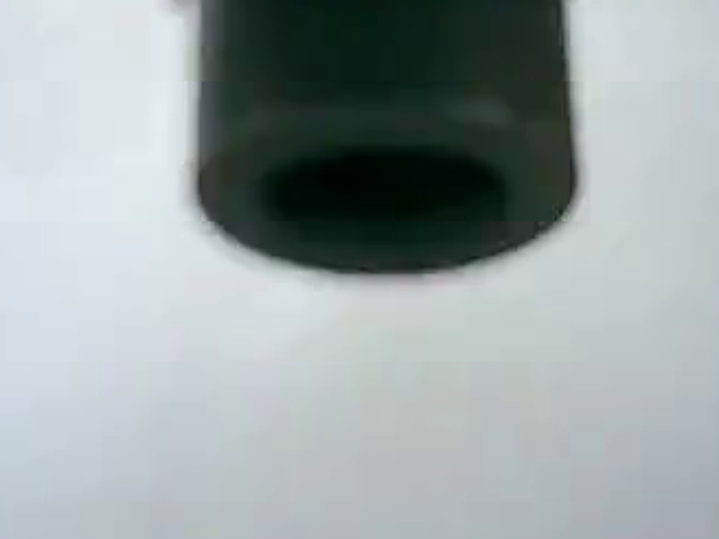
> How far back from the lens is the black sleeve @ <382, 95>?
approximately 2.4 inches
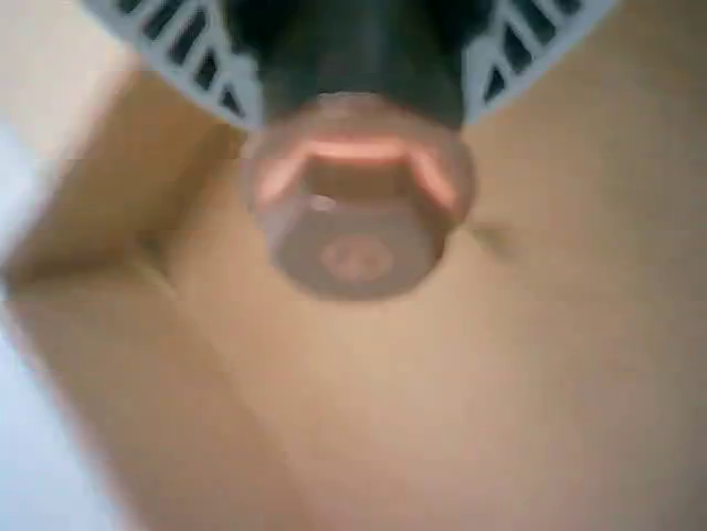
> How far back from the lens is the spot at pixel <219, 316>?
approximately 8.2 inches
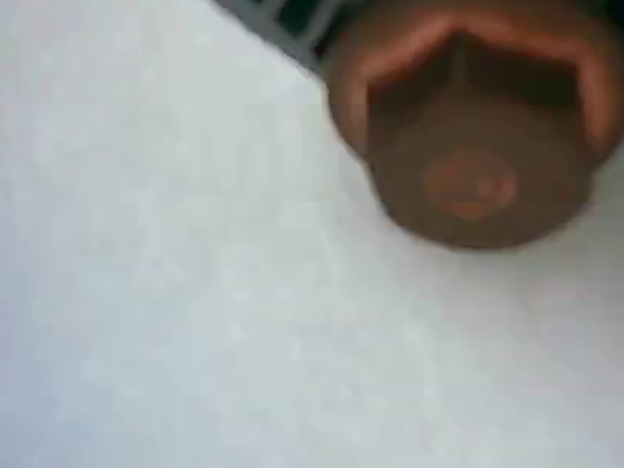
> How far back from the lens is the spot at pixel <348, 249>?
approximately 5.2 inches
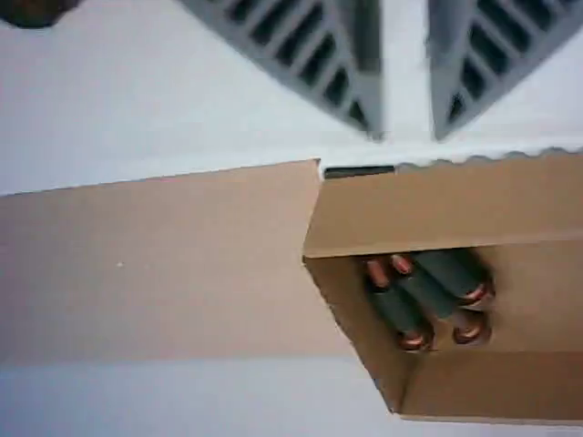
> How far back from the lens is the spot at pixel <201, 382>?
approximately 10.4 inches
